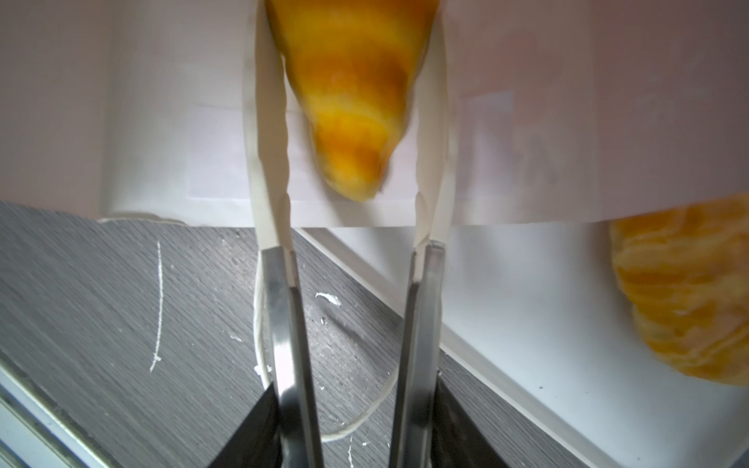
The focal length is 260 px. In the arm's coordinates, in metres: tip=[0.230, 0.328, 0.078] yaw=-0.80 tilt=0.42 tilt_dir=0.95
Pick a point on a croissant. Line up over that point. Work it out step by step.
Croissant: pixel (355, 102)
Spot straight below the gripper: (364, 317)
Gap right in the image: about 0.000 m
Gap up in the image: about 0.095 m
Image right, in the arm's axes = (cos(yaw), sin(yaw)) = (cos(-0.80), sin(-0.80)) = (0.697, -0.717)
Image up, in the arm's axes = (-sin(yaw), cos(yaw)) = (0.717, 0.697)
Move = gap right * image right + gap up * image up = 0.000 * (0.697, -0.717) + 0.095 * (0.717, 0.697) = (0.068, 0.066) m
Goal = tip + move = (0.230, 0.328) + (0.068, 0.066) = (0.298, 0.394) m
Distance to move = sqrt(0.068^2 + 0.066^2) = 0.095 m
Lined up before moving (within 0.02 m)? 0.095 >= 0.02, so no
